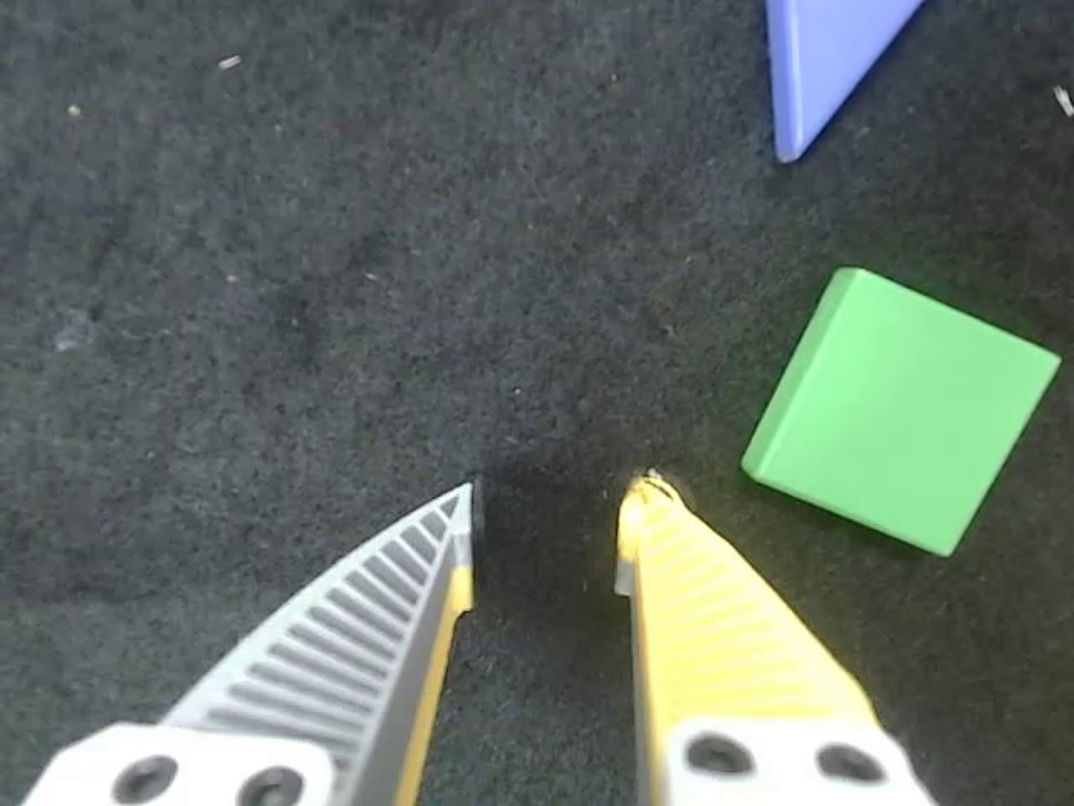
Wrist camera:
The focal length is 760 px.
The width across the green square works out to 4cm.
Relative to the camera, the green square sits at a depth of 13cm.
